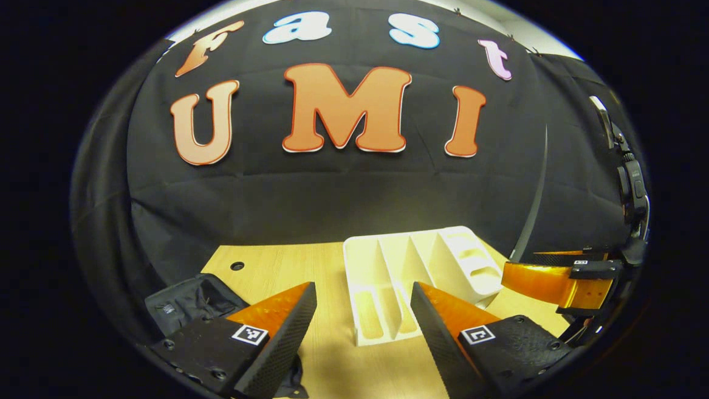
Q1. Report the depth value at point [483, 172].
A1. 0.669 metres

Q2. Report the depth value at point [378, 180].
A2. 0.634 metres

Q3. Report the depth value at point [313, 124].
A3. 0.512 metres

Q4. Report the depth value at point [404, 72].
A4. 0.465 metres

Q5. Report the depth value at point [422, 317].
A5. 0.097 metres

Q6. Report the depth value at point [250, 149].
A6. 0.522 metres

